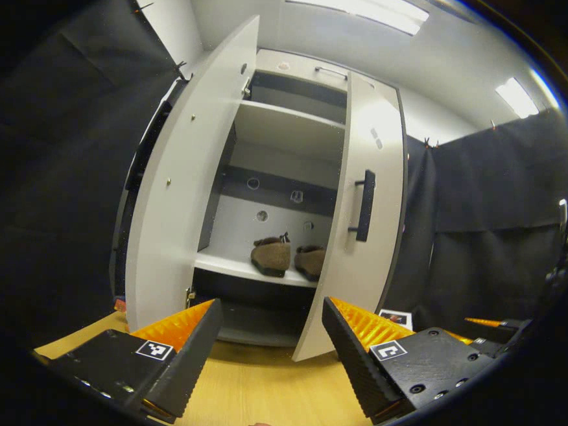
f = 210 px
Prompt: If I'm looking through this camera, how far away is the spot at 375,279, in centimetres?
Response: I'd say 41.7 cm.

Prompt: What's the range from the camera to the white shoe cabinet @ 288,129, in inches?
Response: I'd say 20.9 in.

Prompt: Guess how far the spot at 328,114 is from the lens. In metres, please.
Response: Maybe 0.630 m.

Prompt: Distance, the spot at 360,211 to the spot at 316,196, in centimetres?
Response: It's about 34.7 cm.

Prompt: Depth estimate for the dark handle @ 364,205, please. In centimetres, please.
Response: About 37.4 cm.

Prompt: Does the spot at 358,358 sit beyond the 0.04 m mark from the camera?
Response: yes

